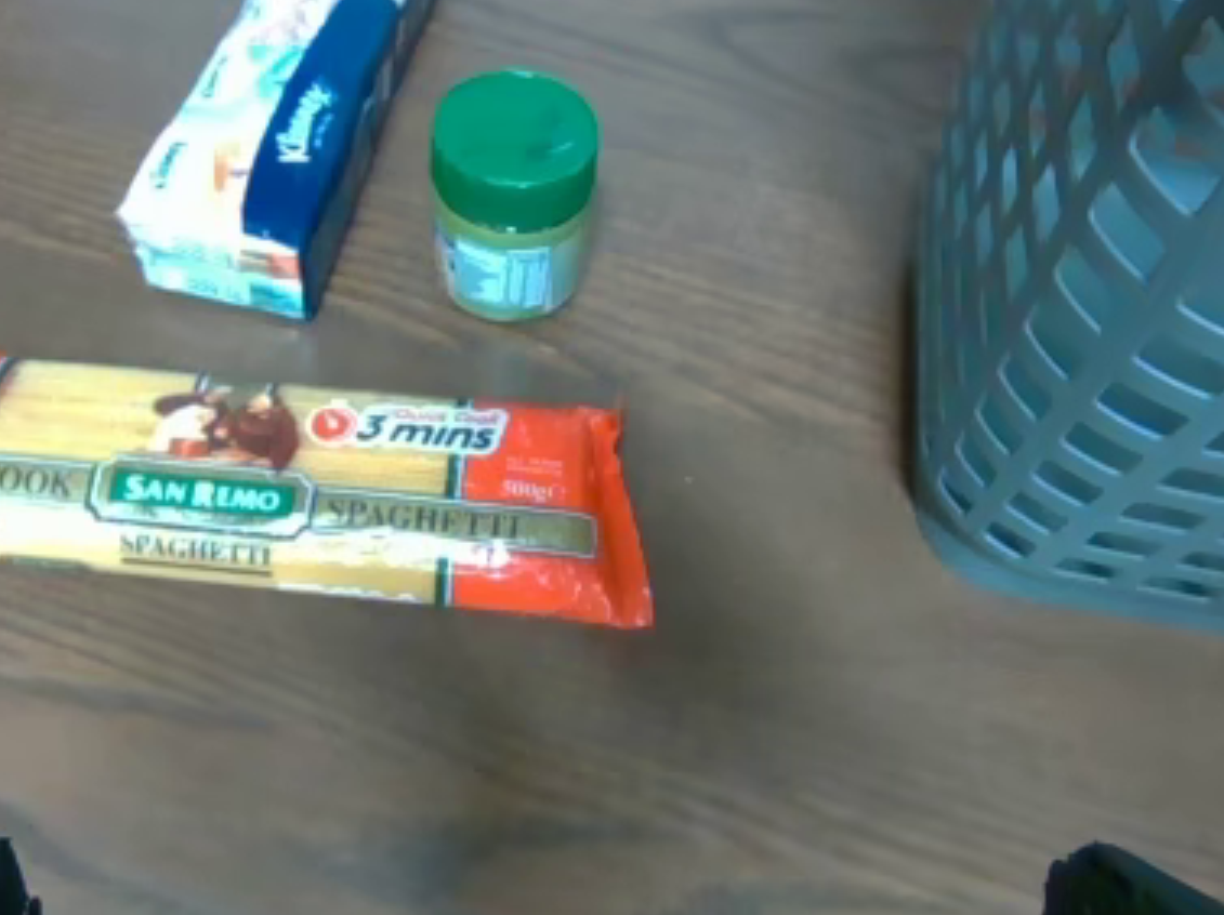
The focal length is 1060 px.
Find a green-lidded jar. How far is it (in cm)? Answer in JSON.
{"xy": [514, 131], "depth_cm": 40.5}
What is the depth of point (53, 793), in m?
0.36
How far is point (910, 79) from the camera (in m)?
0.56
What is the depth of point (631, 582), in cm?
38.8
